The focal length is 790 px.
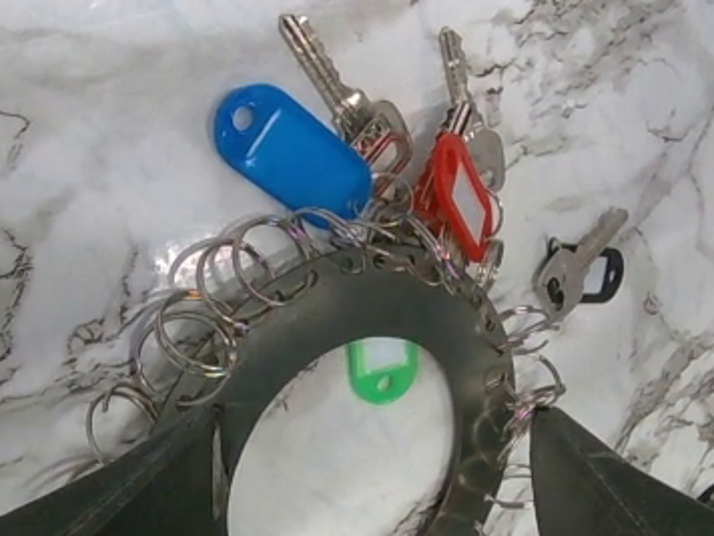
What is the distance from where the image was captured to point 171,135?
7.30 inches

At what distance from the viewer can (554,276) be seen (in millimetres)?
274

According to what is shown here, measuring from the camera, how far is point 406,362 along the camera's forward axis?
24.0cm

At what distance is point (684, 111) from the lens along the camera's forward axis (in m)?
0.31

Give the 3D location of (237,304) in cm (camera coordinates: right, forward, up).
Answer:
(-3.0, 20.3, -0.9)

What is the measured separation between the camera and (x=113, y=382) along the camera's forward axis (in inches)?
7.33

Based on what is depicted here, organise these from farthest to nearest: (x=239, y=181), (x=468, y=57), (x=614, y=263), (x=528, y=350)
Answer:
(x=614, y=263), (x=528, y=350), (x=468, y=57), (x=239, y=181)

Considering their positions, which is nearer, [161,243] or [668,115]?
[161,243]

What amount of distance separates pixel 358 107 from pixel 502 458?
0.14 metres

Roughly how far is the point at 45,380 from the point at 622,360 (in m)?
0.23

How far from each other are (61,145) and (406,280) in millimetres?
94

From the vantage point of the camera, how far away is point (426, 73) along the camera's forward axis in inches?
8.99

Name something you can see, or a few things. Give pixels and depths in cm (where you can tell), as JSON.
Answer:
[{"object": "keys", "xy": [315, 51], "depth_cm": 20.4}, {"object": "red tag", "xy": [452, 195], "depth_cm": 22.0}, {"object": "keyring", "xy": [476, 406]}, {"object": "blue tag", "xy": [289, 151], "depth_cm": 19.9}]

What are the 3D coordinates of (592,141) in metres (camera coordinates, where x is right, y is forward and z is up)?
(0.085, 0.281, 0.045)

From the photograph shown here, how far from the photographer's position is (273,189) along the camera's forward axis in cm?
20.0

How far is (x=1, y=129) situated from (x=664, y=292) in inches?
10.45

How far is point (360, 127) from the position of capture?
0.21m
